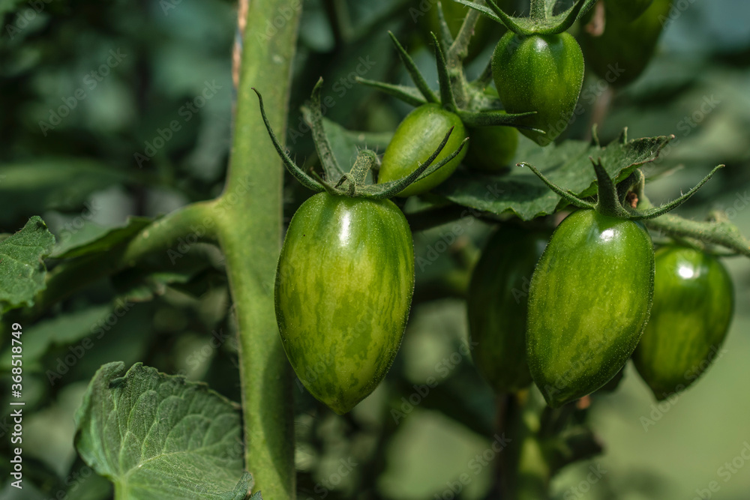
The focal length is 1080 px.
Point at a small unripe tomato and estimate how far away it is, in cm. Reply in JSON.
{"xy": [684, 319], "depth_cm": 24.1}
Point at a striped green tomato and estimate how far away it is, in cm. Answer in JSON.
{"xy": [344, 294], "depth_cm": 20.3}
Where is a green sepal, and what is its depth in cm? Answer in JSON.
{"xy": [286, 157], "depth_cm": 20.6}
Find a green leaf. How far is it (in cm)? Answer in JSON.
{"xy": [556, 169], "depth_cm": 25.2}
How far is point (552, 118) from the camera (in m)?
0.219
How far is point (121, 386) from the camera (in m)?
0.217
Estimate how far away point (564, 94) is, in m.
0.216
